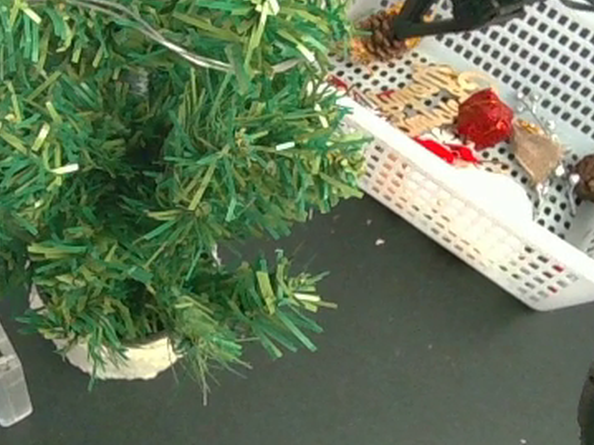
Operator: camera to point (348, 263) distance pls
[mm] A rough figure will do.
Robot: 472 millimetres
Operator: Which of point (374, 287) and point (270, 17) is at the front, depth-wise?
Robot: Point (270, 17)
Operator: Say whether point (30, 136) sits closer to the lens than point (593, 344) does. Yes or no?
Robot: Yes
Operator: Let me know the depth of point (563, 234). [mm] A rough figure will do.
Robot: 533 millimetres
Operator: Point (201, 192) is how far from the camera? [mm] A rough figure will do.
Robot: 187 millimetres
